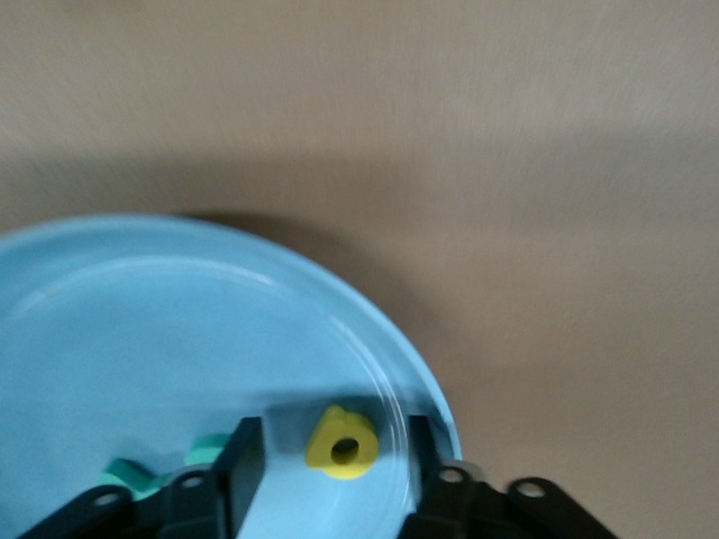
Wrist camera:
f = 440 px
the depth at the blue plate seen at (170, 338)? A rough figure will do. Reply in plain English.
Roughly 0.15m from the viewpoint.

Report the depth value at point (645, 457). A rough figure will do. Reply in plain English.
About 0.18m from the camera.

Quick one: depth of point (129, 89)? A rough figure will do. Reply in plain English.
0.13m from the camera.

